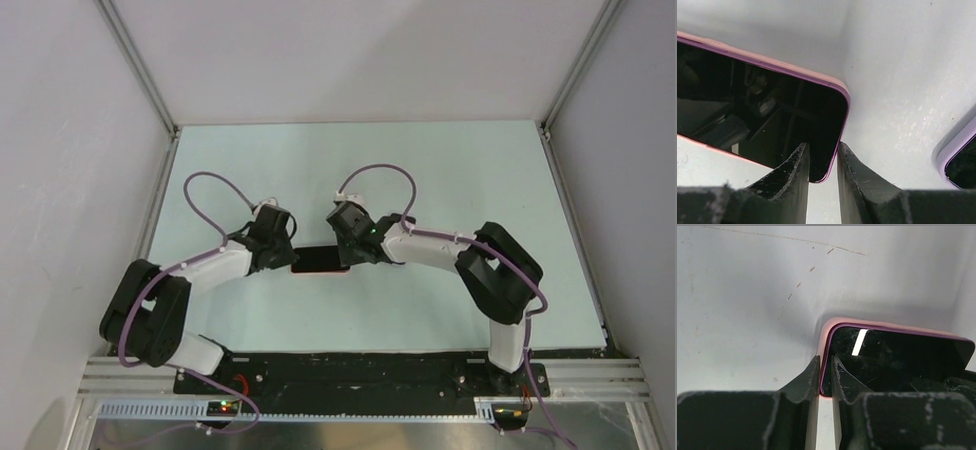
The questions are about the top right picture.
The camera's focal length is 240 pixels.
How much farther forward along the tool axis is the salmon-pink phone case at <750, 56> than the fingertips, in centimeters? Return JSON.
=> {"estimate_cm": 4.8}
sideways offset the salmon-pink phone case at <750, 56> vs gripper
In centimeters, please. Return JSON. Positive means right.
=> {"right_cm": -4.7}
